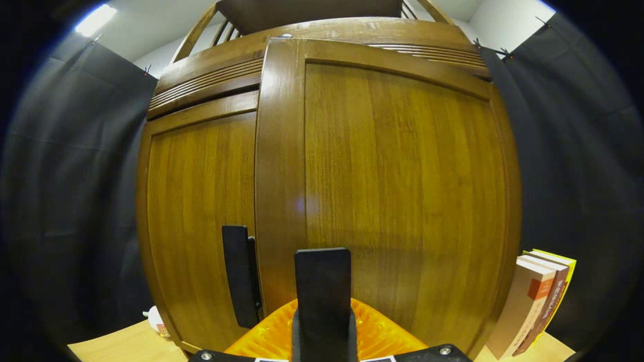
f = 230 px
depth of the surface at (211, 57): 28.6 cm
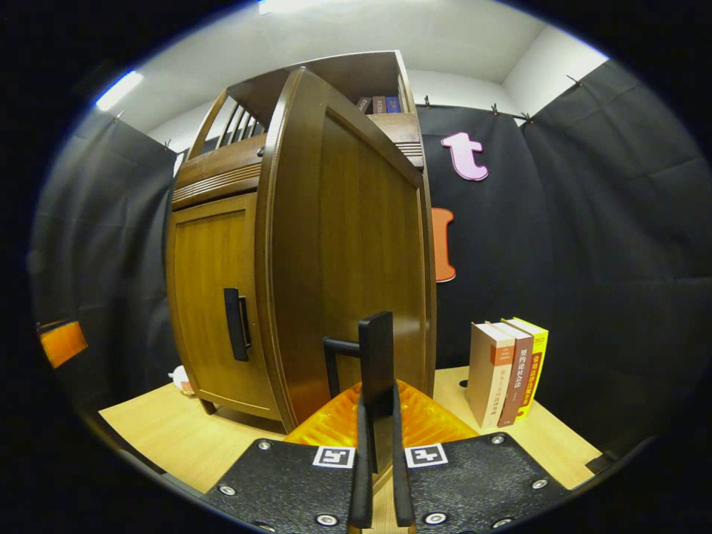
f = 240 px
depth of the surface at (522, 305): 73.1 cm
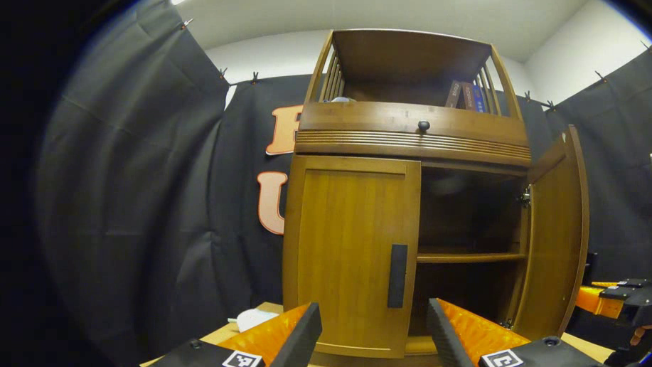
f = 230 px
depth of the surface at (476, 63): 64.7 cm
